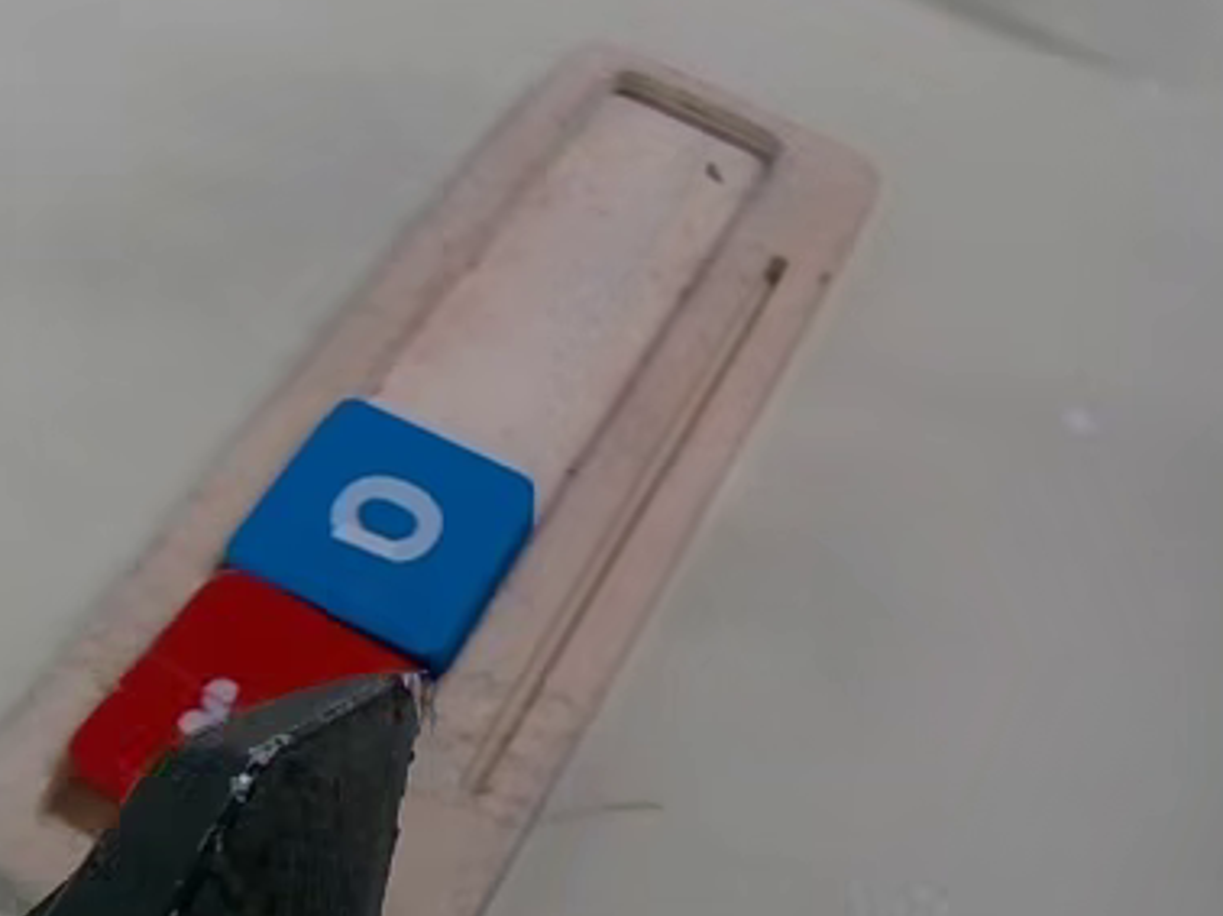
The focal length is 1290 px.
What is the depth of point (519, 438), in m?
0.179
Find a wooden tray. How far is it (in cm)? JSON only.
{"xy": [593, 315], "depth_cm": 19.2}
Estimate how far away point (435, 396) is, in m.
0.179
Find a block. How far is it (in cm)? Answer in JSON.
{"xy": [393, 525], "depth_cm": 16.6}
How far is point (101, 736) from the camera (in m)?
0.145
